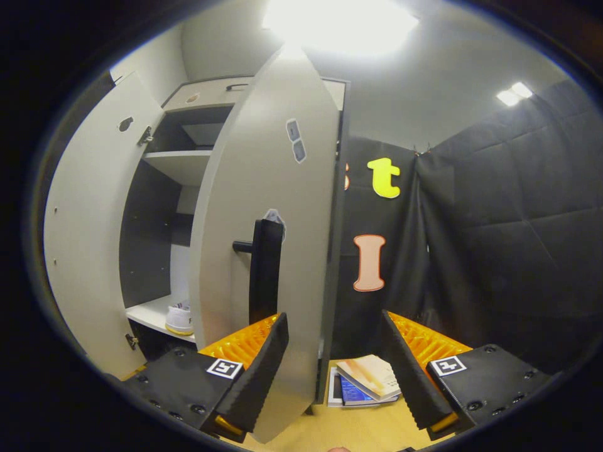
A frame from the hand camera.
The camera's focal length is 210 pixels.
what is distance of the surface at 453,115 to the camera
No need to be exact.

84 cm

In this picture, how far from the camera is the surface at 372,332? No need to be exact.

86 cm

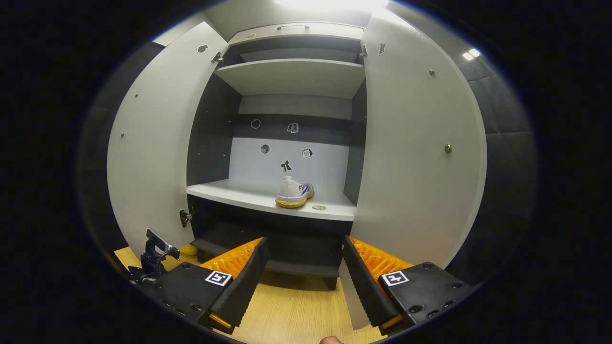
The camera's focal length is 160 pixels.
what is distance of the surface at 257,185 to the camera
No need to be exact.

58 cm

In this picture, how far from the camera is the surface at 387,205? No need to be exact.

21 cm

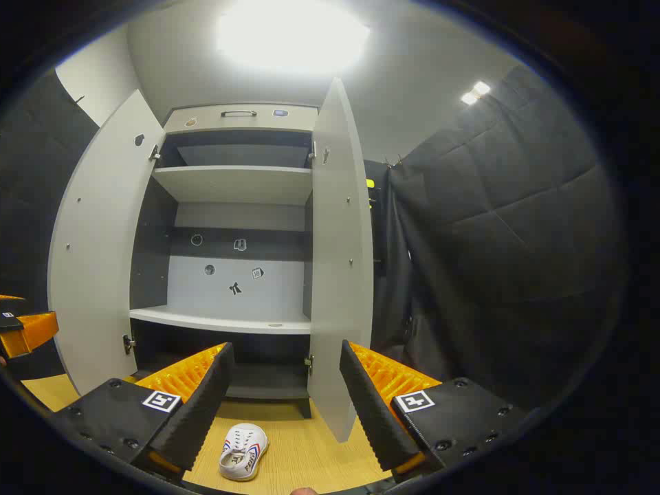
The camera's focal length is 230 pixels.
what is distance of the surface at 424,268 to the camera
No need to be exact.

104 cm

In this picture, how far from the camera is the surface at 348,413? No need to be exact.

21 cm

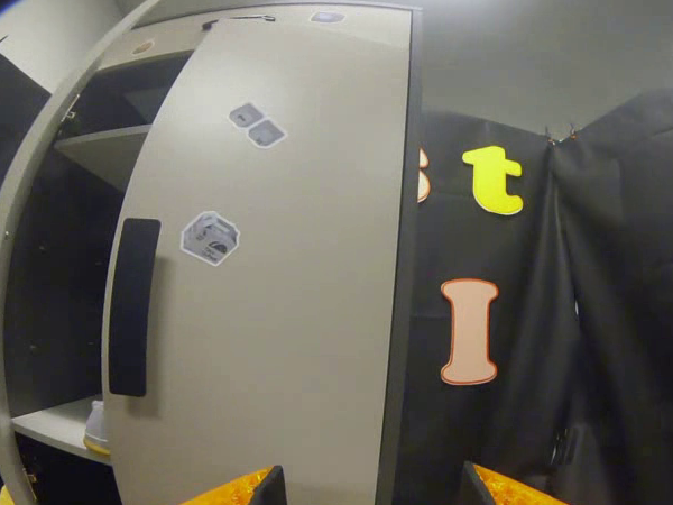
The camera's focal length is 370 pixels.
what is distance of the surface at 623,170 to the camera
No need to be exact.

69 cm

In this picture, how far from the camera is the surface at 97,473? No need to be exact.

43 cm

